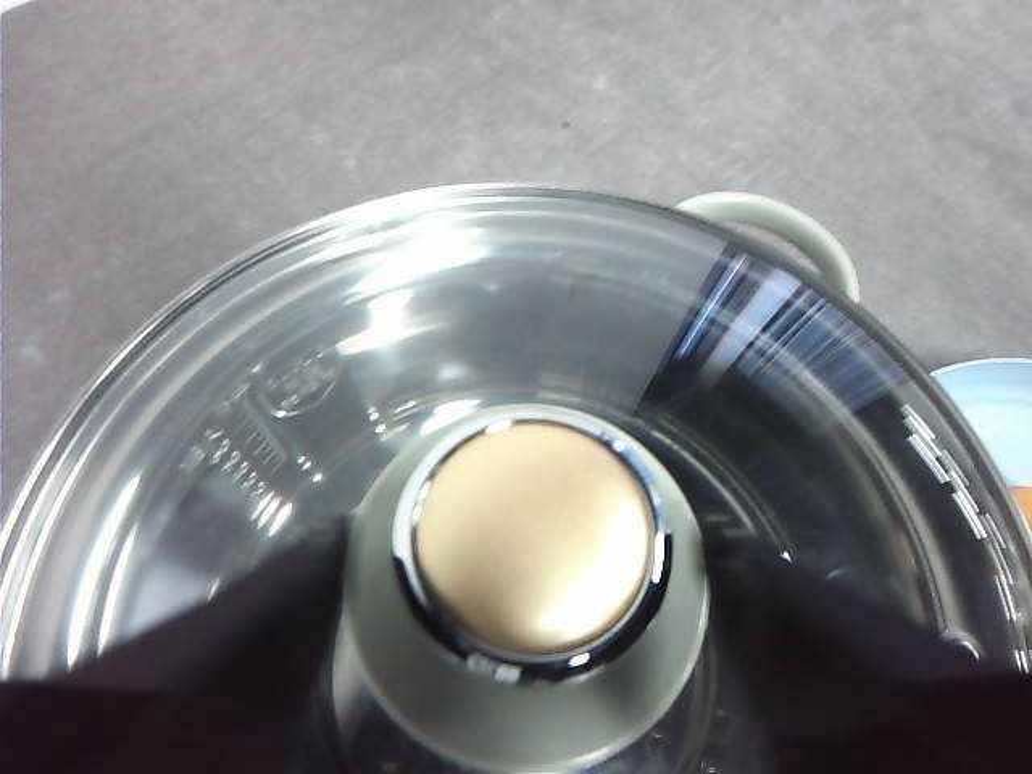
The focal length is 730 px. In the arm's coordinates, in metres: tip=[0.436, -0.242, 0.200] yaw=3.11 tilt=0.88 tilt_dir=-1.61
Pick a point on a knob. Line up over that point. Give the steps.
Knob: pixel (536, 557)
Going straight down, the gripper lands at: (527, 535)
Gap right in the image: about 0.001 m
Gap up in the image: about -0.007 m
Image right, in the arm's axes = (cos(yaw), sin(yaw)) = (cos(3.11), sin(3.11)) = (-1.000, 0.032)
Image up, in the arm's axes = (-sin(yaw), cos(yaw)) = (-0.032, -1.000)
Move = gap right * image right + gap up * image up = 0.001 * (-1.000, 0.032) + (-0.007) * (-0.032, -1.000) = (-0.001, 0.007) m
Target = tip + move = (0.436, -0.242) + (-0.001, 0.007) = (0.435, -0.235) m
Length of the move = sqrt((-0.001)^2 + 0.007^2) = 0.007 m
Lined up before moving (within 0.02 m)? 0.007 < 0.02, so yes
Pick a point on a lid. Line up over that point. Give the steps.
Lid: pixel (486, 323)
Going straight down, the gripper lands at: (527, 535)
Gap right in the image: about -0.012 m
Gap up in the image: about 0.083 m
Image right, in the arm's axes = (cos(yaw), sin(yaw)) = (cos(3.11), sin(3.11)) = (-1.000, 0.032)
Image up, in the arm's axes = (-sin(yaw), cos(yaw)) = (-0.032, -1.000)
Move = gap right * image right + gap up * image up = -0.012 * (-1.000, 0.032) + 0.083 * (-0.032, -1.000) = (0.009, -0.083) m
Target = tip + move = (0.436, -0.242) + (0.009, -0.083) = (0.445, -0.325) m
Length of the move = sqrt(0.009^2 + (-0.083)^2) = 0.083 m
Lined up before moving (within 0.02 m)? 0.083 >= 0.02, so no
